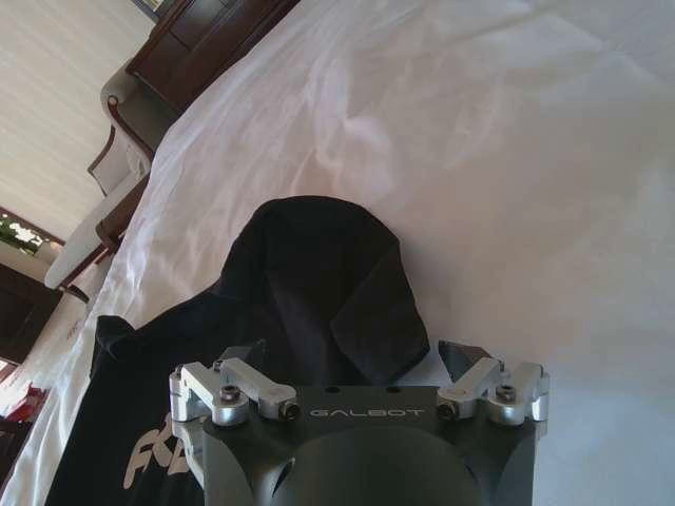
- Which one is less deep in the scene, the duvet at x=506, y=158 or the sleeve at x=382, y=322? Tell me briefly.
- That's the sleeve.
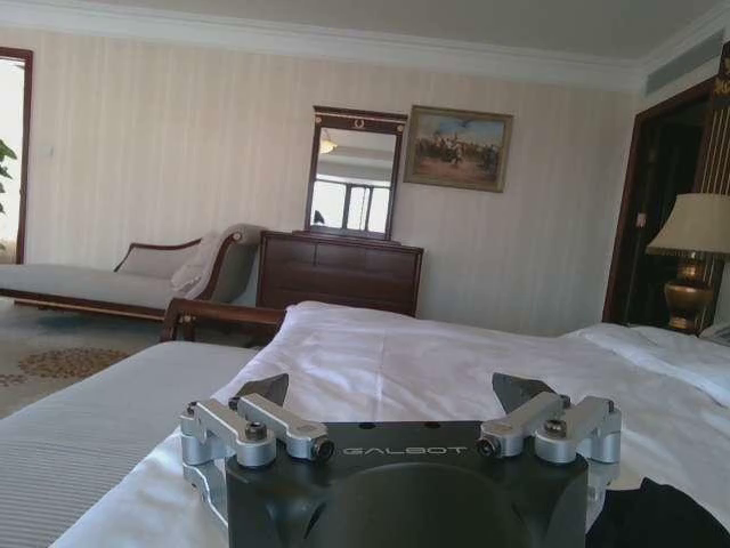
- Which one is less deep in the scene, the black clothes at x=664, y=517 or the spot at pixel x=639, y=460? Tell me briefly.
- That's the black clothes at x=664, y=517.
